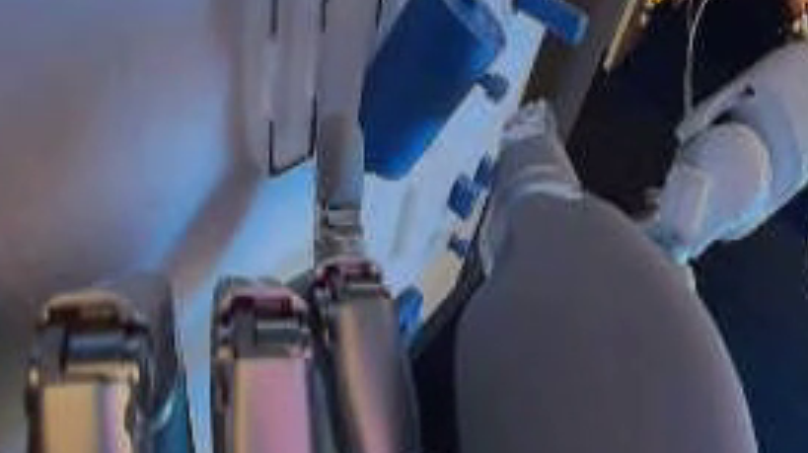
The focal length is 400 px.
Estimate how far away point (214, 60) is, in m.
0.10
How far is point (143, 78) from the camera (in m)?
0.08
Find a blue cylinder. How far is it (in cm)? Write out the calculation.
Pixel: (445, 39)
Edges: (380, 53), (462, 100)
Size in pixels = sqrt((462 - 380)^2 + (100 - 53)^2) = 95 px
Real size: about 2.9 cm
Depth = focal length * real size / size in pixels = 400 * 2.9 / 95 = 12.2 cm
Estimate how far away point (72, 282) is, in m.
0.09
